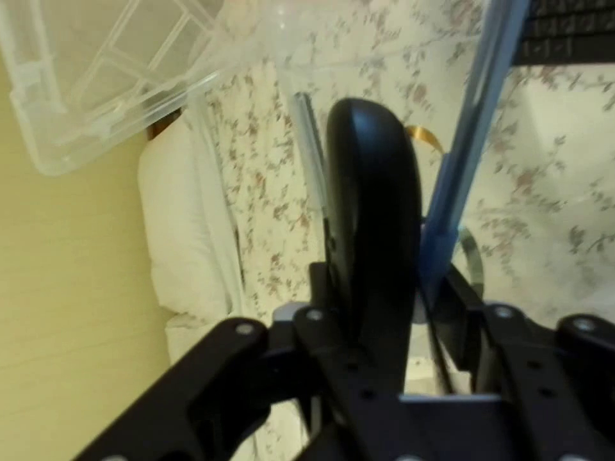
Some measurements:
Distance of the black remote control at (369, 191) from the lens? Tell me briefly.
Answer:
That's 13.1 cm.
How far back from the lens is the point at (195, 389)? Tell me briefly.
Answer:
Somewhere near 9.6 cm.
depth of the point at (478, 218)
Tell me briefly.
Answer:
62.2 cm or so.
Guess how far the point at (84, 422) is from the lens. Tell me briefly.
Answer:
Looks like 156.1 cm.
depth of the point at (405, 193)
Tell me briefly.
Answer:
Roughly 13.4 cm from the viewpoint.
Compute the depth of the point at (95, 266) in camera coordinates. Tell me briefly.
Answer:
159.3 cm.
